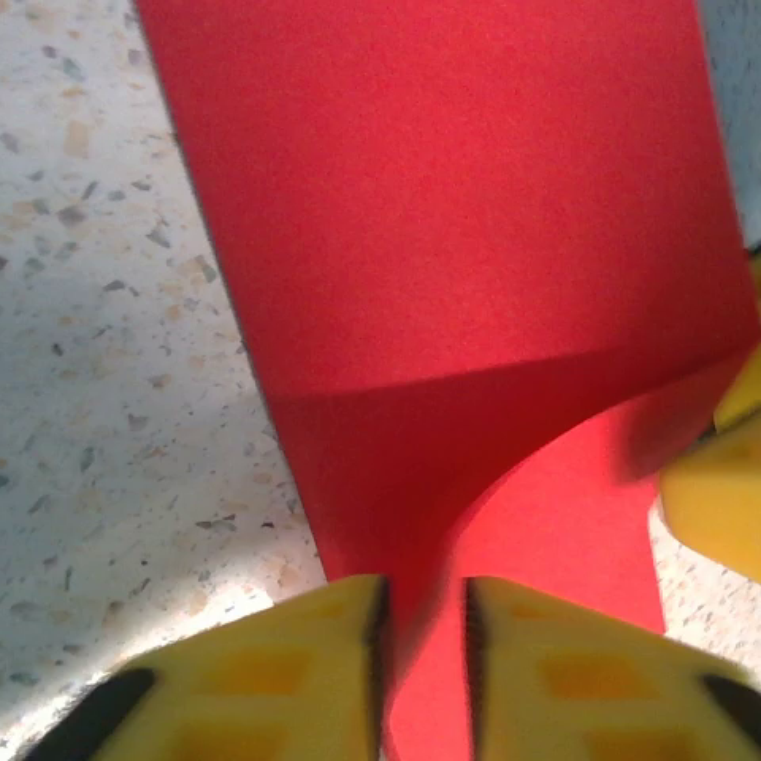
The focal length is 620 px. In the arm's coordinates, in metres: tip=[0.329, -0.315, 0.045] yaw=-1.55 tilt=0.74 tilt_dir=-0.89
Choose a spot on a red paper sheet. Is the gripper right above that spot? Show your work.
Red paper sheet: pixel (466, 198)
Spot straight below the gripper: (338, 554)
Error right in the picture ≈ 0.016 m
Error up in the picture ≈ 0.066 m
Picture right, in the arm's axes = (cos(yaw), sin(yaw)) = (cos(-1.55), sin(-1.55)) = (0.021, -1.000)
Picture up, in the arm's axes = (-sin(yaw), cos(yaw)) = (1.000, 0.021)
Move = error right × picture right + error up × picture up = 0.016 × (0.021, -1.000) + 0.066 × (1.000, 0.021) = (0.066, -0.015) m
Target = tip + move = (0.329, -0.315) + (0.066, -0.015) = (0.395, -0.330) m
Distance to move = √(0.066² + (-0.015)²) = 0.068 m
Lined up (within 0.02 m)? 0.068 ≥ 0.02, so no
